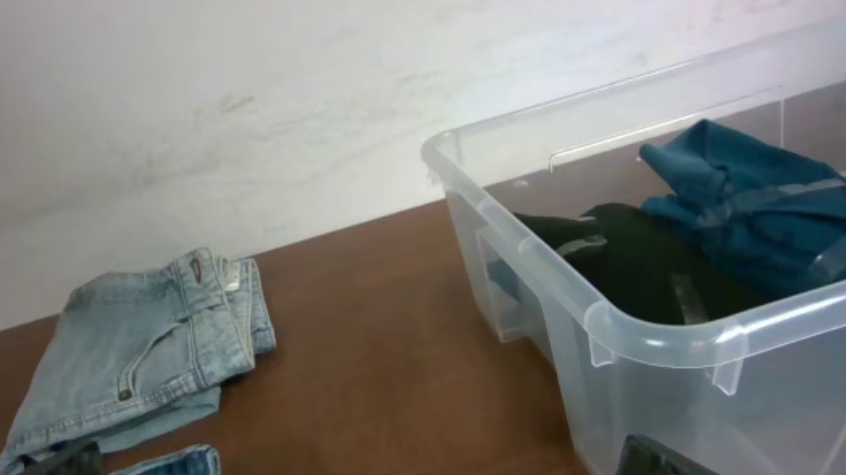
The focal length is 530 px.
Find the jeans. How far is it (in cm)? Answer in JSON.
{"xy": [165, 328], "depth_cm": 47.3}
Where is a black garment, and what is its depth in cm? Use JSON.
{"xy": [649, 272], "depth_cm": 29.6}
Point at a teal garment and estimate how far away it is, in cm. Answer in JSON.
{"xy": [769, 209], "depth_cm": 30.1}
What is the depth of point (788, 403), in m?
0.188
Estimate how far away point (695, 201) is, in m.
0.345
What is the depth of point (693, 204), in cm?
34.7
